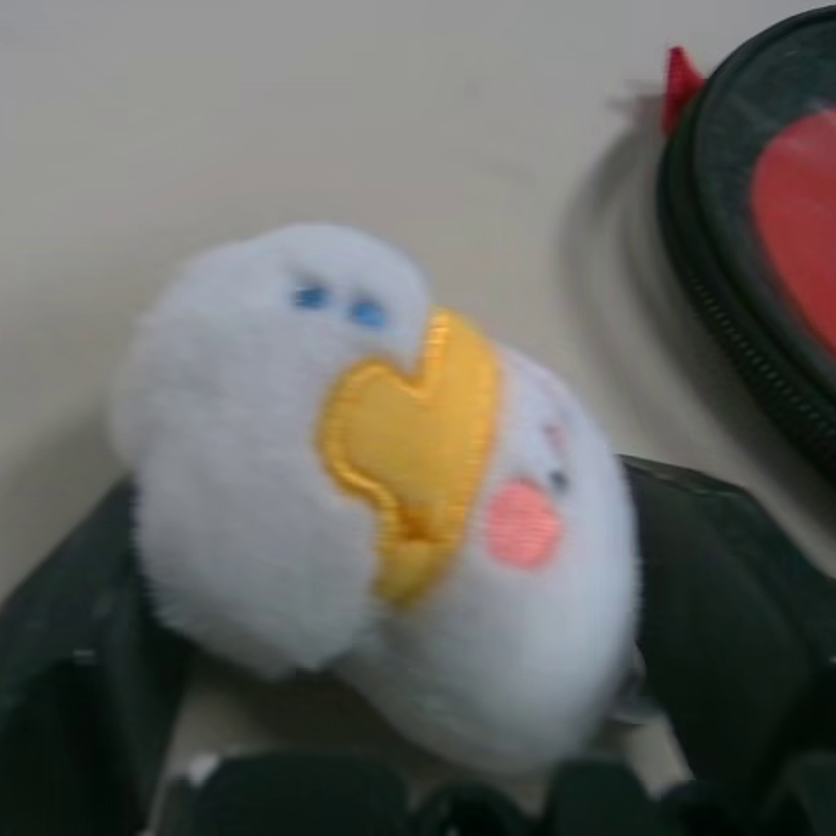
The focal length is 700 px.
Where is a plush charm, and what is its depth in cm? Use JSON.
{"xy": [384, 503], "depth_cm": 6.9}
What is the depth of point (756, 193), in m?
0.141
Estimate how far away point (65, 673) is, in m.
0.060
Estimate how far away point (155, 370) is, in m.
0.074
